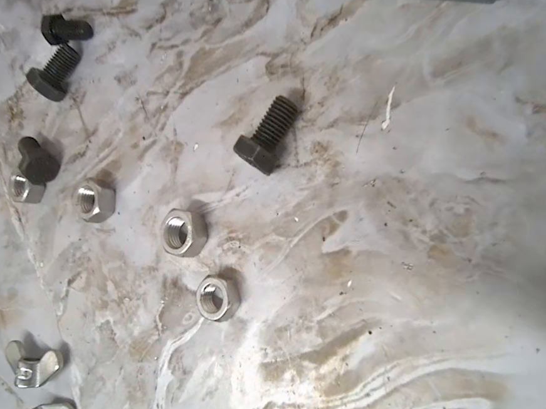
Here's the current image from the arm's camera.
(1) depth of pixel column 219, row 220
Give it in mm. Return JSON.
Solution: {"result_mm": 234}
(2) how far away is pixel column 380, row 115 from the camera in this shot
Give it in mm. Return JSON.
Solution: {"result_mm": 195}
(3) How far does pixel column 449, row 368 sit from pixel column 380, row 115 (mm)? Return JSON.
Solution: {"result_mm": 107}
(4) Taking 100 mm as the threshold, is pixel column 405, row 12 beyond it from the camera? Return JSON.
Solution: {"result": true}
